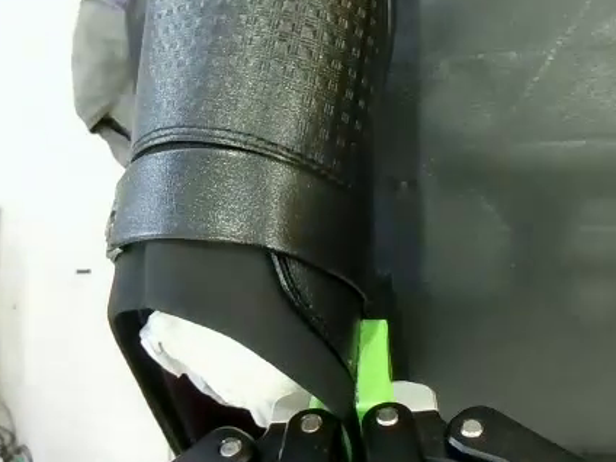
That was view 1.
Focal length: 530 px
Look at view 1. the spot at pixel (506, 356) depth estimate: 21 centimeters.
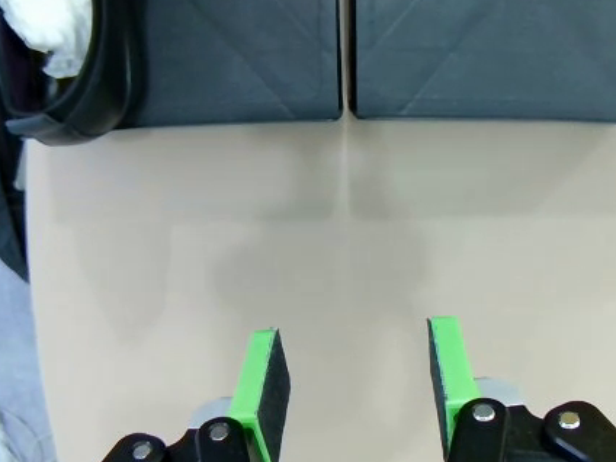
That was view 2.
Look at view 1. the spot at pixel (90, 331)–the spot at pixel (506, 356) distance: 176 centimeters.
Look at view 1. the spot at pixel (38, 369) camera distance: 186 centimeters.
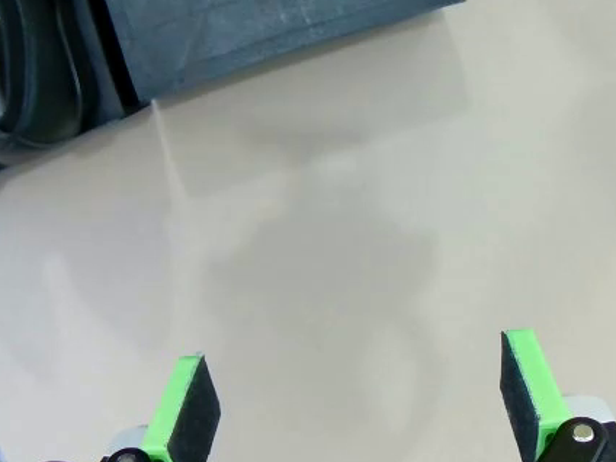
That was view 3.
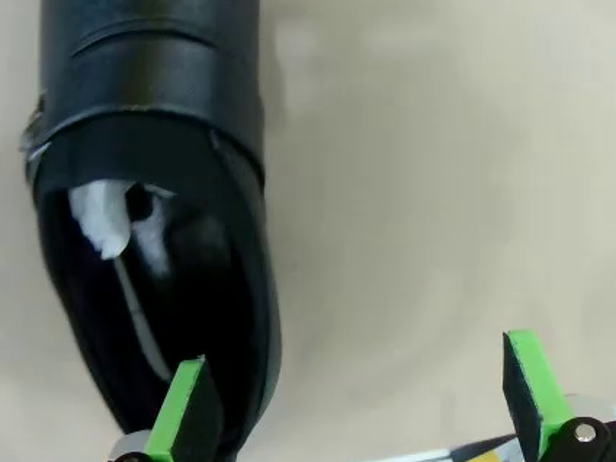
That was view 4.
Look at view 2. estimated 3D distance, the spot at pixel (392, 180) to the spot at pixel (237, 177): 11 centimeters.
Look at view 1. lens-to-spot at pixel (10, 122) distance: 209 centimeters.
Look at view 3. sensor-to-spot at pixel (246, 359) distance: 39 centimeters.
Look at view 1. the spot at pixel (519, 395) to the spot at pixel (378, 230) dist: 9 centimeters.
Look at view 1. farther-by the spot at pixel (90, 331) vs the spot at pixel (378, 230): 150 centimeters.
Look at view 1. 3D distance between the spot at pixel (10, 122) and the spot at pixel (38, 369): 108 centimeters.
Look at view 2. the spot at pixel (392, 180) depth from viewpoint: 37 centimeters.
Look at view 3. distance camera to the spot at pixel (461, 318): 38 centimeters.
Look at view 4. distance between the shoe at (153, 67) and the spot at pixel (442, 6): 13 centimeters.
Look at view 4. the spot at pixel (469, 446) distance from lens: 47 centimeters.
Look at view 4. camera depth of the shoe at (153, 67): 13 centimeters.
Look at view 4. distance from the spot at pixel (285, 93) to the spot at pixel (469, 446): 40 centimeters.
